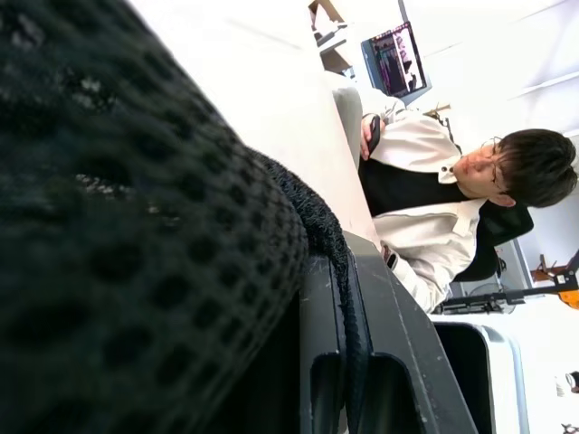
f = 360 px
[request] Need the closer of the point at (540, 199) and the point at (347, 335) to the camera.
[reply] the point at (347, 335)
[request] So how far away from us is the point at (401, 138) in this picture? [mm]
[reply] approx. 1067 mm
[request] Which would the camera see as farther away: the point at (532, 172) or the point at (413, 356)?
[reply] the point at (532, 172)
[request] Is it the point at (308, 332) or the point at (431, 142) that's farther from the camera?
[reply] the point at (431, 142)
